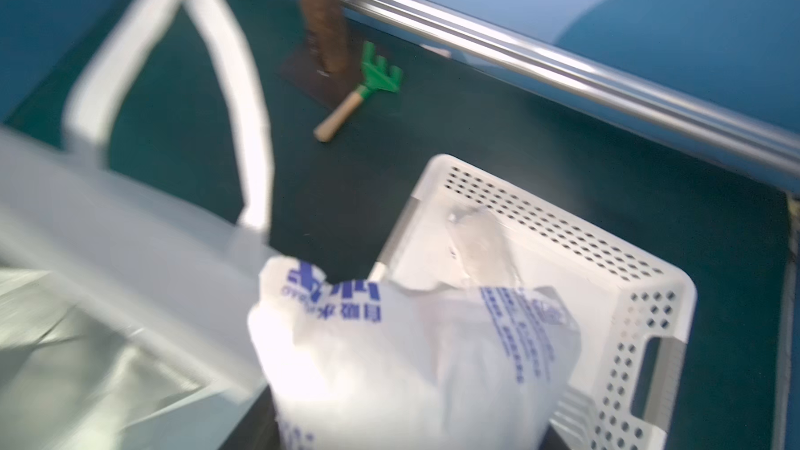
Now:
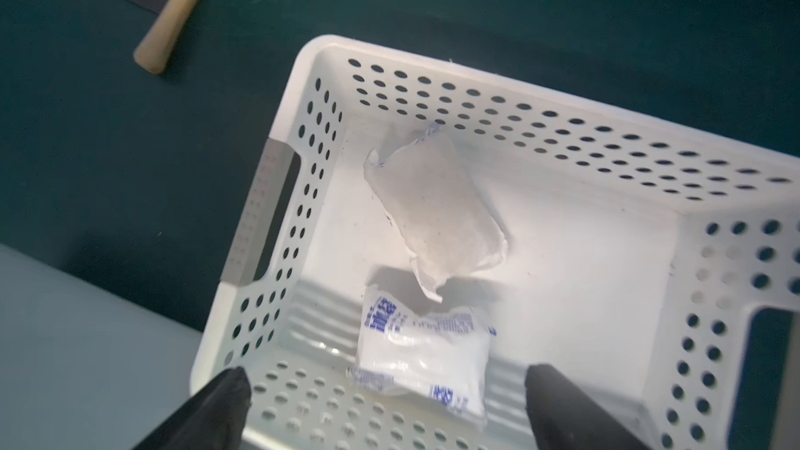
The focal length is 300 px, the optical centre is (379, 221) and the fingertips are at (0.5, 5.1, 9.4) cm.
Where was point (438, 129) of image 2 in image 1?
[486, 210]
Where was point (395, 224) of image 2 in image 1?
[459, 257]
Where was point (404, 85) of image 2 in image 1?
[477, 184]
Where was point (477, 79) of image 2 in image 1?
[516, 191]
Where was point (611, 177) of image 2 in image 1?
[581, 258]
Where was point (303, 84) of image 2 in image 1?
[430, 173]
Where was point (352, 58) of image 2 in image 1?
[455, 166]
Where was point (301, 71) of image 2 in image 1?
[430, 167]
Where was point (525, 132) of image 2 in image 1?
[536, 222]
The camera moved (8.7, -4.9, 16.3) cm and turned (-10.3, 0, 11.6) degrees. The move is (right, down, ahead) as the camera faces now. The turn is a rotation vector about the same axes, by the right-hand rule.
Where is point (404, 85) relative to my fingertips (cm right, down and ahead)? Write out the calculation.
Same point in image 1: (477, 184)
Lens distortion: small
Without the rotation = (477, 184) rotated by (10.3, 0, -11.6) degrees = (466, 107)
Shift in x = 466 - 404 = 62 px
Pixels from centre = 466 - 379 = 87 px
Depth = (focal length * move right - pixels from centre * move ahead) / shift = (300 * 8.7 - 87 * 16.3) / 62 = (2610 - 1418.1) / 62 = 1191.9 / 62 = 19.2 cm
Right of the camera: about 1.6 cm
Down from the camera: about -8.1 cm
Offset = (right, down, depth) - fingertips = (1.6, -8.1, 19.2) - (0.5, 5.1, 9.4) = (1.1, -13.2, 9.8) cm
Between the fingers? no
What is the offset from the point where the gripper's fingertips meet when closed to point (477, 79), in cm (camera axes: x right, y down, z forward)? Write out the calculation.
Same point in image 1: (516, 191)
Lens distortion: small
Without the rotation = (516, 191) rotated by (10.3, 0, -11.6) degrees = (507, 107)
Shift in x = 507 - 477 = 30 px
Pixels from centre = 507 - 379 = 128 px
Depth = (focal length * move right - pixels from centre * move ahead) / shift = (300 * 8.7 - 128 * 16.3) / 30 = (2610 - 2086.4) / 30 = 523.6 / 30 = 17.5 cm
Right of the camera: about 5.7 cm
Down from the camera: about -7.7 cm
Offset = (right, down, depth) - fingertips = (5.7, -7.7, 17.5) - (0.5, 5.1, 9.4) = (5.2, -12.8, 8.1) cm
Between the fingers? no
